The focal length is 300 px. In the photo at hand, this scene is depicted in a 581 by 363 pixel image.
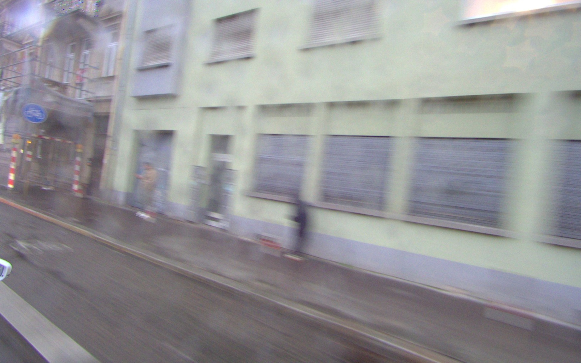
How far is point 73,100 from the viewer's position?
12.0 meters

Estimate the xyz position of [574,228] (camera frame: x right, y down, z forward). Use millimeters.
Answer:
(4602, 617, 4868)

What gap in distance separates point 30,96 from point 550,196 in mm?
13260

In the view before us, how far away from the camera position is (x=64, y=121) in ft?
33.1

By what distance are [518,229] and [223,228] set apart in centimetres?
678

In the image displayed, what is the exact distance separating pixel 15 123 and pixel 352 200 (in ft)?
34.7

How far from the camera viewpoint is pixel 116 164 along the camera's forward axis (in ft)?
38.1

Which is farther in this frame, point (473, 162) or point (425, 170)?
point (425, 170)

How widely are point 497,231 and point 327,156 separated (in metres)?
3.70

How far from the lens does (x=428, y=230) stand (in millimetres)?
5759

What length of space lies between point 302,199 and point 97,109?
36.2 ft

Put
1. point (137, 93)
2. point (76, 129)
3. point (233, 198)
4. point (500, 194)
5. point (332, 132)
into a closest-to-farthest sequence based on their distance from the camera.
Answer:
point (500, 194)
point (332, 132)
point (233, 198)
point (137, 93)
point (76, 129)

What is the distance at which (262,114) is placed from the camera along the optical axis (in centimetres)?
831

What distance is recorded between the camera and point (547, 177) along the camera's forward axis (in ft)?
16.1

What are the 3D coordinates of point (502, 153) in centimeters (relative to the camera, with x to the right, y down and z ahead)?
(382, -63, 541)

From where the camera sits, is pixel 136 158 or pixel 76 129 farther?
pixel 76 129

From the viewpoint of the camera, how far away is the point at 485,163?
5.55 m

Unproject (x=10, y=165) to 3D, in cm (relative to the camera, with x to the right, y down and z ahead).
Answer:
(-1011, -83, 1073)

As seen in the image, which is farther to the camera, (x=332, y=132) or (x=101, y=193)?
(x=101, y=193)

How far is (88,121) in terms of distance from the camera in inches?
498

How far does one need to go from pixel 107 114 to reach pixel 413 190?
12.4 meters

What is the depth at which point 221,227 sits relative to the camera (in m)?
8.55

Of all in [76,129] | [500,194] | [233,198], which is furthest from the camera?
[76,129]
